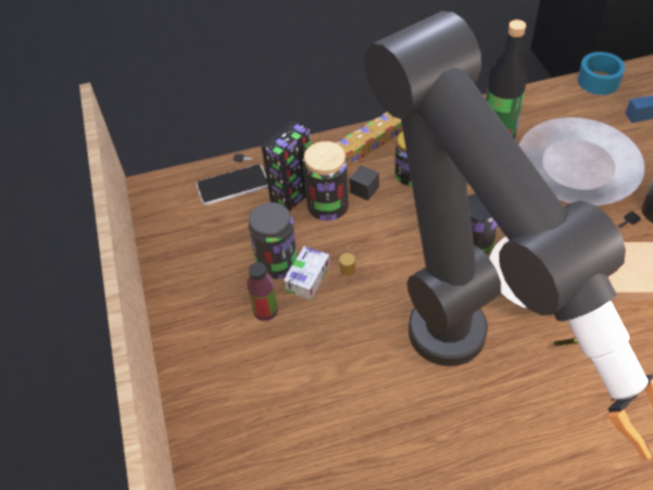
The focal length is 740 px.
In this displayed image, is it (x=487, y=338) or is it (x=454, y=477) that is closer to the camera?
(x=454, y=477)

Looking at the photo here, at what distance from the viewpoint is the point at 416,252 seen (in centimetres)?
146.9

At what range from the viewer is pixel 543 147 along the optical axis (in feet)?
5.33

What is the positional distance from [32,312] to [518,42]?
1.63 metres

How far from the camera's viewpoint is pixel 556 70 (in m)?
2.77

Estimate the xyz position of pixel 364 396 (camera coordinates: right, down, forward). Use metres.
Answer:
(0.066, 0.260, 1.281)

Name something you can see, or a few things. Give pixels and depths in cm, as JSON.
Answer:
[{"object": "jar", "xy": [326, 180], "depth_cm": 143.0}, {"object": "plate", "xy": [585, 160], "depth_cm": 159.6}, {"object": "bottle", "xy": [262, 292], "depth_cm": 131.5}, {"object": "box", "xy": [286, 164], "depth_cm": 145.0}]

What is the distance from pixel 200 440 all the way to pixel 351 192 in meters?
0.61

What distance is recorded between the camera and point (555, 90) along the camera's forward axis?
1745 mm

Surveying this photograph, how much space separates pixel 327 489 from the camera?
118.3 cm

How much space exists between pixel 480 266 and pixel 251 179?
0.60 meters

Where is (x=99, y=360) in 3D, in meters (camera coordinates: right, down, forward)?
(-0.656, 0.333, 2.155)

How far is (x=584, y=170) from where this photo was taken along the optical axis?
157.9cm

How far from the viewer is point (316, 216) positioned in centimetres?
152.3

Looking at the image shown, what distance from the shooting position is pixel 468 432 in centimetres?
123.0

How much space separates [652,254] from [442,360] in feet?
1.53
